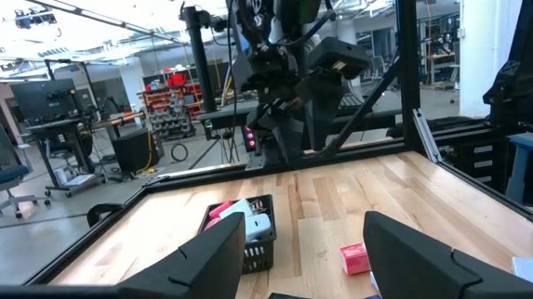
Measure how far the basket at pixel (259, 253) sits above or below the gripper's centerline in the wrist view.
In the tool frame, the basket's up/down displacement from the approach line is 18.1 centimetres down.
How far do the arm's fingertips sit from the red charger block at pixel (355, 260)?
Straight-line range from the fingertips to the red charger block at pixel (355, 260): 27.9 centimetres.
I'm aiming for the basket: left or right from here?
To center on the basket, the arm must translate left.
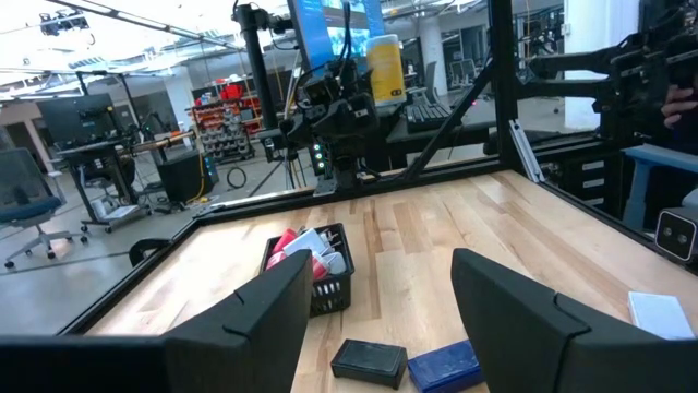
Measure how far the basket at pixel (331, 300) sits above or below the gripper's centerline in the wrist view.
In the tool frame, the basket's up/down displacement from the approach line is 18.5 centimetres down.
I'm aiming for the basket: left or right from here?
To center on the basket, the arm must translate left.
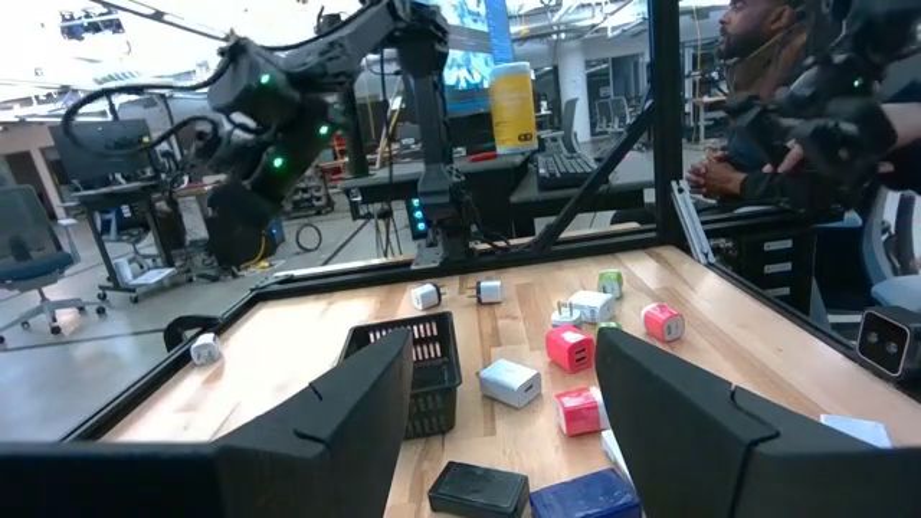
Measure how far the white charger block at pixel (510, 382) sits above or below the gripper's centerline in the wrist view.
In the tool frame, the white charger block at pixel (510, 382)'s up/down displacement from the approach line is 18.8 centimetres down.
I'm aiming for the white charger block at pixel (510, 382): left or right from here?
To center on the white charger block at pixel (510, 382), the arm must translate right.
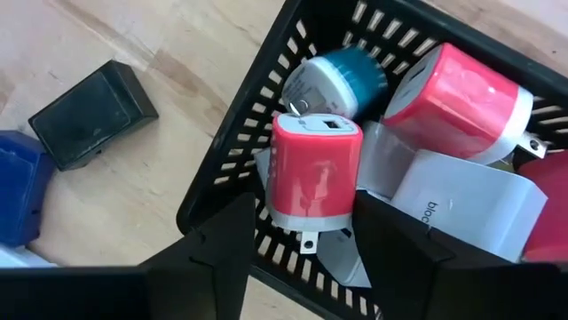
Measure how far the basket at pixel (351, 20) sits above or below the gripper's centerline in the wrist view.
In the tool frame, the basket's up/down displacement from the approach line is 6.7 centimetres up.
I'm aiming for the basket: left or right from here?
To center on the basket, the arm must translate right.
